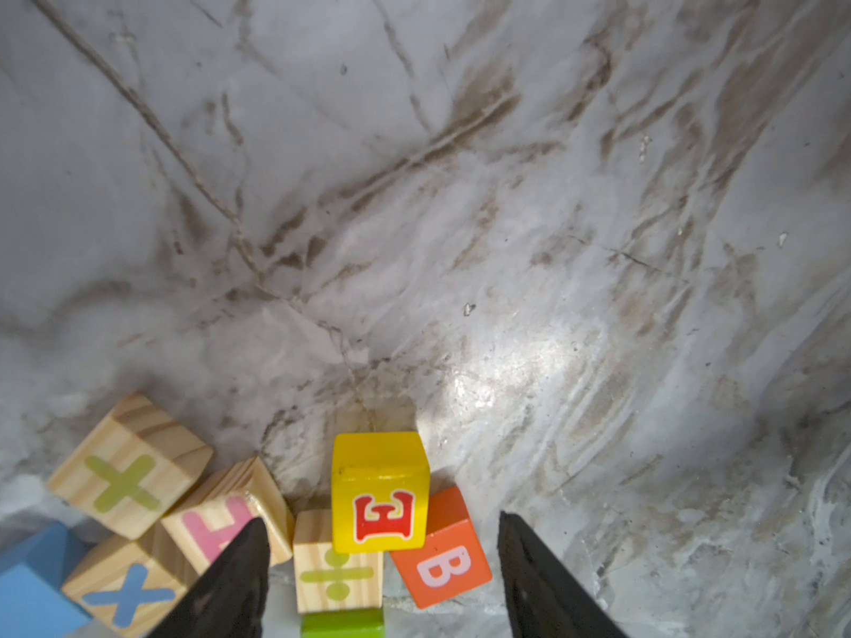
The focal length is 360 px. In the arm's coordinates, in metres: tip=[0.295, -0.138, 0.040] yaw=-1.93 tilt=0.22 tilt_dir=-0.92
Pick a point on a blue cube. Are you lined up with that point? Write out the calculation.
Blue cube: pixel (16, 585)
Spot straight below the gripper: (383, 503)
Gap right in the image: about -0.110 m
Gap up in the image: about -0.022 m
Image right, in the arm's axes = (cos(yaw), sin(yaw)) = (cos(-1.93), sin(-1.93)) = (-0.352, -0.936)
Image up, in the arm's axes = (-sin(yaw), cos(yaw)) = (0.936, -0.352)
Move = gap right * image right + gap up * image up = -0.110 * (-0.352, -0.936) + (-0.022) * (0.936, -0.352) = (0.018, 0.111) m
New position = tip + move = (0.295, -0.138) + (0.018, 0.111) = (0.313, -0.027) m
Length of the move = sqrt(0.018^2 + 0.111^2) = 0.112 m
Lined up (within 0.02 m)? 0.112 >= 0.02, so no
